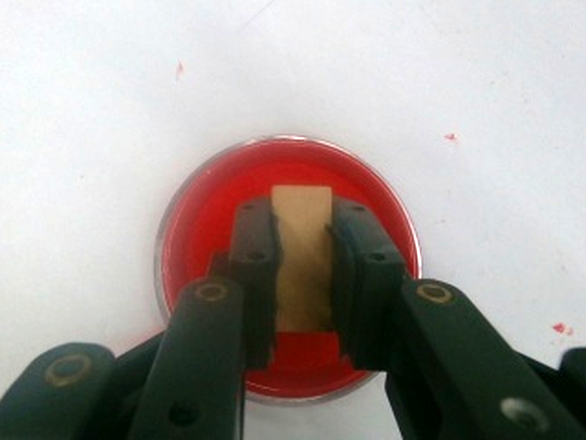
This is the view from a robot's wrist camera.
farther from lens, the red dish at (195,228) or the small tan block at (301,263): the red dish
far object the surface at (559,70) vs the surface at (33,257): the surface at (559,70)
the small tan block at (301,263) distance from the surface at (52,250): 82 mm
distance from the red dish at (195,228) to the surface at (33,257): 53 mm
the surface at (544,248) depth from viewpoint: 147 mm
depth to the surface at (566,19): 169 mm
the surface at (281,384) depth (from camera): 108 mm
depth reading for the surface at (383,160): 144 mm
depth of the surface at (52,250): 120 mm
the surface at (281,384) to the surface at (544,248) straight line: 106 mm
